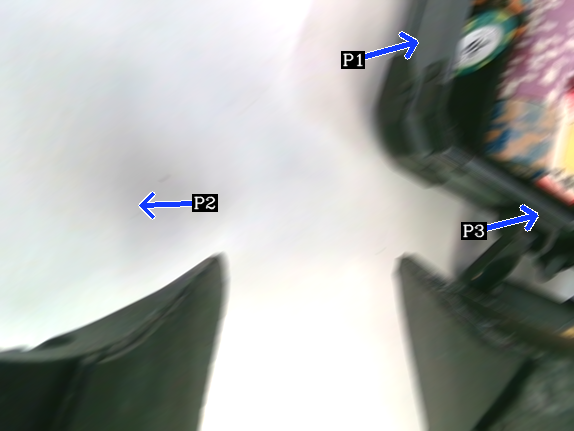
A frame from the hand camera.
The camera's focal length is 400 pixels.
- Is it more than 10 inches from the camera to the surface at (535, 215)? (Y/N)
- N
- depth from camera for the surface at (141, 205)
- 6.2 inches
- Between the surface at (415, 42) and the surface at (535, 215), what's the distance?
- 4.3 inches
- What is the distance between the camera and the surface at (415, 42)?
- 7.1 inches
